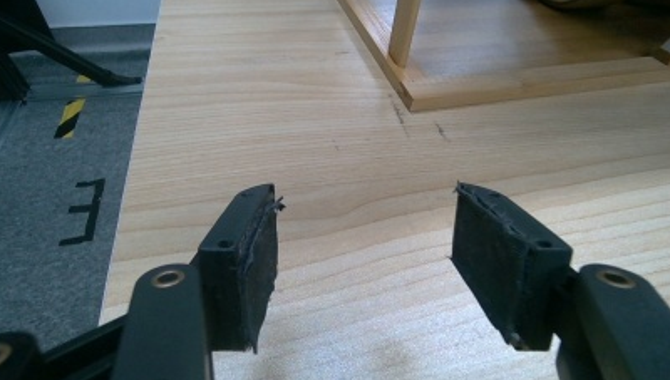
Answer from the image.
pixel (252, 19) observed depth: 28 cm
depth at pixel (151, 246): 15 cm
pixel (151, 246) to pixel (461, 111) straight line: 18 cm
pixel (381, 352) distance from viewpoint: 13 cm
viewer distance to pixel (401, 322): 13 cm
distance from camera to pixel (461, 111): 22 cm
